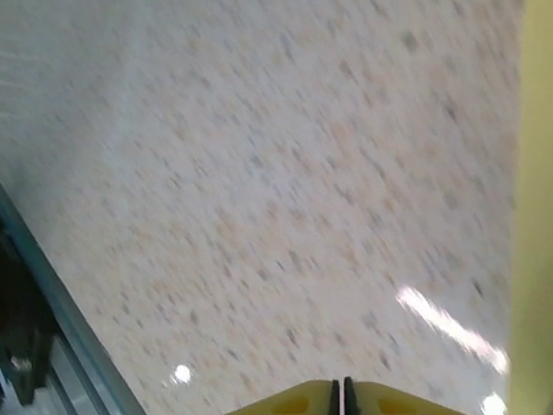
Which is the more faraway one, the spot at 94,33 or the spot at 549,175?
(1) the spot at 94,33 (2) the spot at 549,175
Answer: 1
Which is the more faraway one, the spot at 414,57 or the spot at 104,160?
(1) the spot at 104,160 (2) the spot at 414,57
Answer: 1
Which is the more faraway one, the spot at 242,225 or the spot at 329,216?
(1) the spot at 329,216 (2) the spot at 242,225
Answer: 2
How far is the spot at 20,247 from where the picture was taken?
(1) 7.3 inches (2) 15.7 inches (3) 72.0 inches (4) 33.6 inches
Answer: 2
